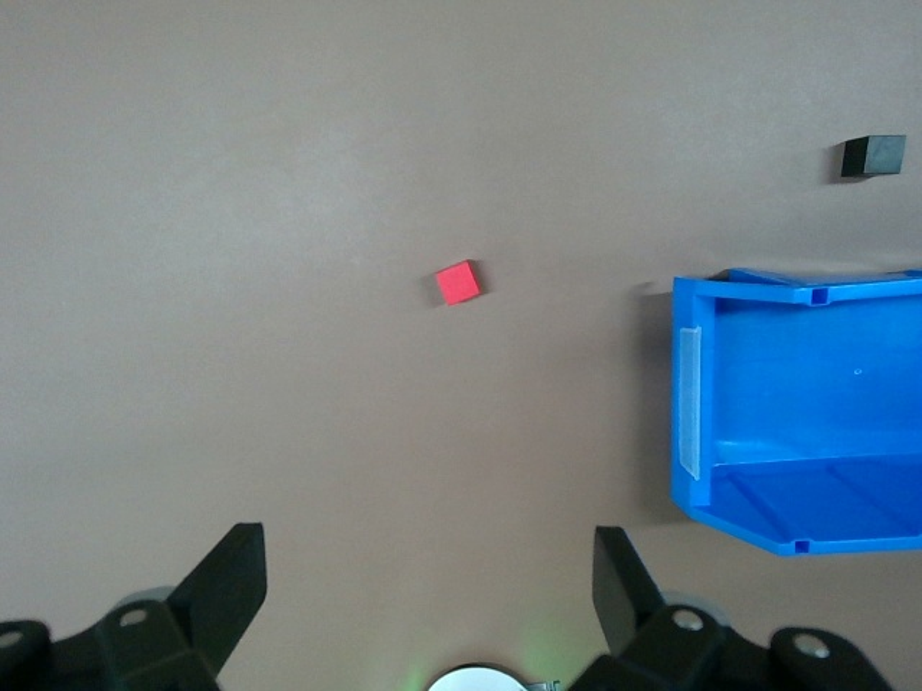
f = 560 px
> Tell me how much farther the gripper must advance to line up with the red cube. [cm]
Ignoring sideways offset, the red cube is ahead of the fingertips along the gripper's pointing direction by 41 centimetres.
> Vertical offset of the red cube w.r.t. gripper axis, end-effector frame. [cm]
Looking through the wrist camera, the vertical separation between the gripper's forward line and the red cube is 9 centimetres up.
